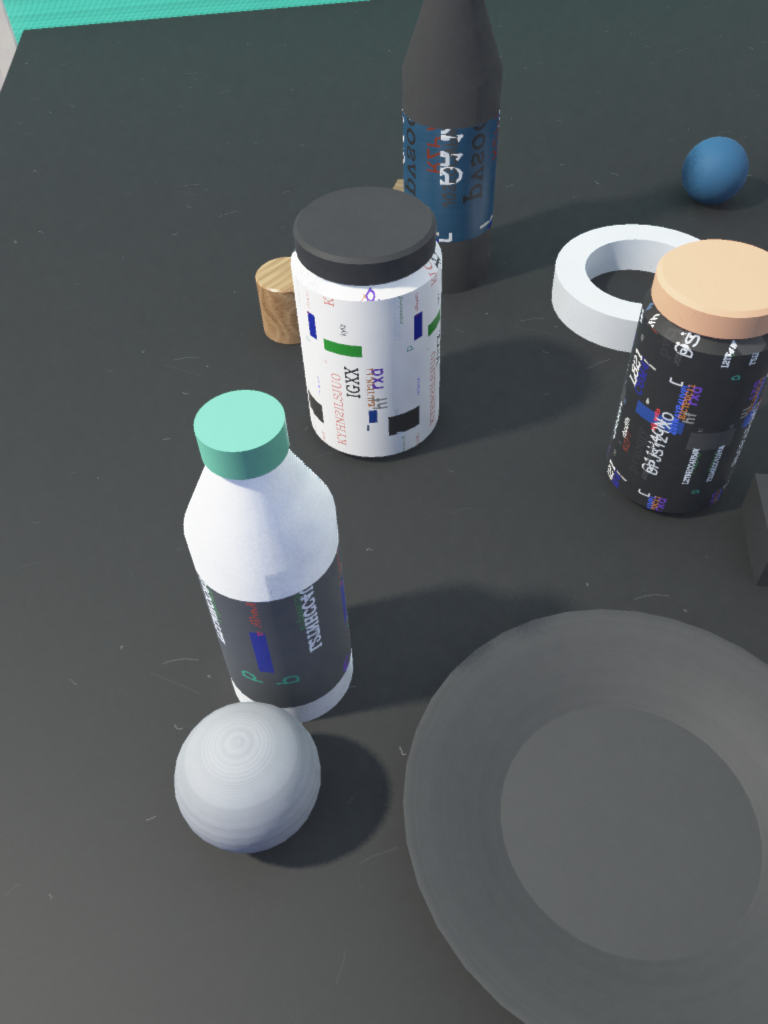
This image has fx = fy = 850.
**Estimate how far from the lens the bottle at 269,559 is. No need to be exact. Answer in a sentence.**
The camera sees the bottle at 269,559 at a depth of 30 centimetres.

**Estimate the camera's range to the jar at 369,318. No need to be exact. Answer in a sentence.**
The z-distance from the camera to the jar at 369,318 is 41 centimetres.

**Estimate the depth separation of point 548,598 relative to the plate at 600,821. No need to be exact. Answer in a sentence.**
The additional distance from the camera to point 548,598, beyond the plate at 600,821, is 8 centimetres.

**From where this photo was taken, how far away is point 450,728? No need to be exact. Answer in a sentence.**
Seen from the camera, point 450,728 lies at a depth of 36 centimetres.

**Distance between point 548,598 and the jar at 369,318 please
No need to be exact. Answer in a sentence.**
The estimated distance from the jar at 369,318 to point 548,598 is 16 centimetres.

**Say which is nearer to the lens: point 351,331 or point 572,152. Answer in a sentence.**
From the camera's viewpoint, the closer of point 351,331 and point 572,152 is point 351,331.

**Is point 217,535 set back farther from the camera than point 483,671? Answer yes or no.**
no

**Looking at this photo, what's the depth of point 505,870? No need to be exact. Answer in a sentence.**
The picture puts point 505,870 at a depth of 33 centimetres.

